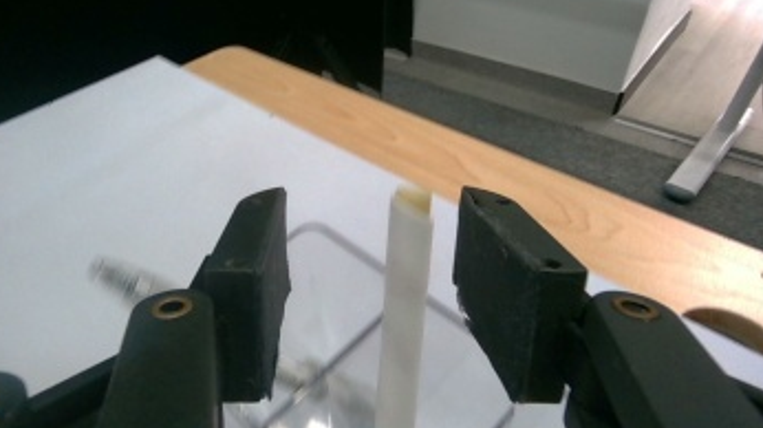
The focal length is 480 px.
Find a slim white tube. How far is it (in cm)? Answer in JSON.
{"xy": [411, 206], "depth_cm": 12.9}
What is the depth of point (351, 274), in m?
0.282
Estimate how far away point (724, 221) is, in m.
1.101
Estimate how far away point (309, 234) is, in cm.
31.0
